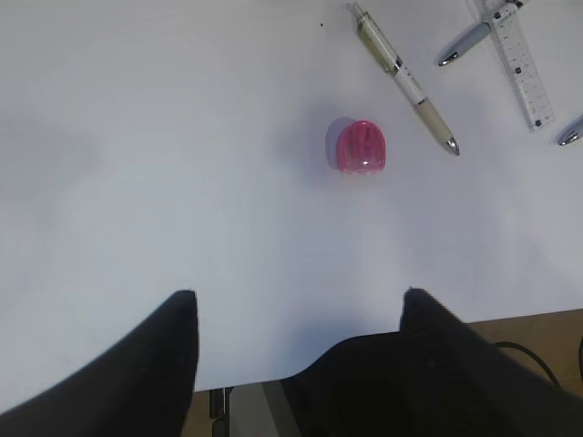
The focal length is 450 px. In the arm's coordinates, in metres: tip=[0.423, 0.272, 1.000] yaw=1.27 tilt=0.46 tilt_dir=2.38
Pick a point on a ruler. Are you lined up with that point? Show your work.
Ruler: at (521, 82)
Going straight down, the gripper lands at: (232, 256)
Gap right in the picture ≈ 0.249 m
Gap up in the picture ≈ 0.150 m
Picture right, in the arm's axes = (cos(yaw), sin(yaw)) = (cos(1.27), sin(1.27)) = (0.296, 0.955)
Picture up, in the arm's axes = (-sin(yaw), cos(yaw)) = (-0.955, 0.296)
Move = gap right × picture right + gap up × picture up = 0.249 × (0.296, 0.955) + 0.150 × (-0.955, 0.296) = (-0.070, 0.282) m
New position = tip + move = (0.423, 0.272) + (-0.070, 0.282) = (0.353, 0.554) m
Length of the move = √((-0.070)² + 0.282²) = 0.291 m
Lined up (within 0.02 m)? 0.291 ≥ 0.02, so no
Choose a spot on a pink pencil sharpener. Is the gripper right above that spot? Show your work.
Pink pencil sharpener: at (361, 149)
Going straight down, the gripper lands at: (232, 256)
Gap right in the picture ≈ 0.098 m
Gap up in the picture ≈ 0.084 m
Picture right, in the arm's axes = (cos(yaw), sin(yaw)) = (cos(1.27), sin(1.27)) = (0.296, 0.955)
Picture up, in the arm's axes = (-sin(yaw), cos(yaw)) = (-0.955, 0.296)
Move = gap right × picture right + gap up × picture up = 0.098 × (0.296, 0.955) + 0.084 × (-0.955, 0.296) = (-0.051, 0.118) m
New position = tip + move = (0.423, 0.272) + (-0.051, 0.118) = (0.372, 0.390) m
Length of the move = √((-0.051)² + 0.118²) = 0.129 m
Lined up (within 0.02 m)? 0.129 ≥ 0.02, so no
